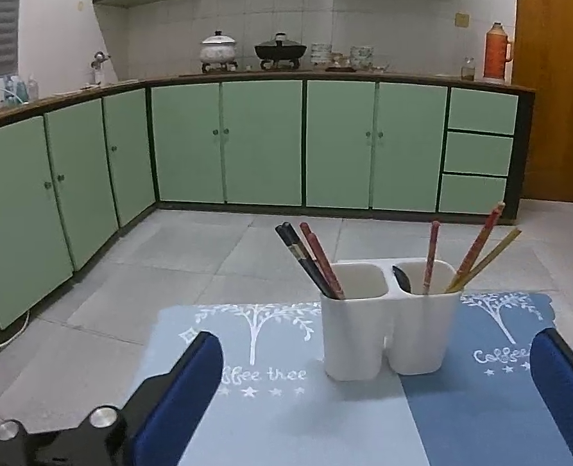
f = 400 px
Prompt: What depth would a depth sensor at the camera report for the surface at (376, 246)?
Response: Looks like 1.84 metres.

Prompt: Tell me how far into the scene the surface at (164, 431) sits, measured from the camera.
Response: It's about 0.09 metres away.

Prompt: How much is the distance from the surface at (427, 91) to the surface at (530, 40)?
Response: Roughly 1.01 metres.

Prompt: When you look at this picture and think about how far things are from the camera, which would you say is nearer, the surface at (258, 423) or the surface at (51, 255)?
Response: It's the surface at (258, 423).

Prompt: camera to the surface at (530, 40) distance pls
Response: The camera is 1.94 metres from the surface at (530, 40).

Prompt: Where along the depth axis is the surface at (427, 91), counting from the camera?
Response: Roughly 1.78 metres.

Prompt: Any idea how far the surface at (480, 246) is from the surface at (258, 423)?
Response: I'd say 0.29 metres.

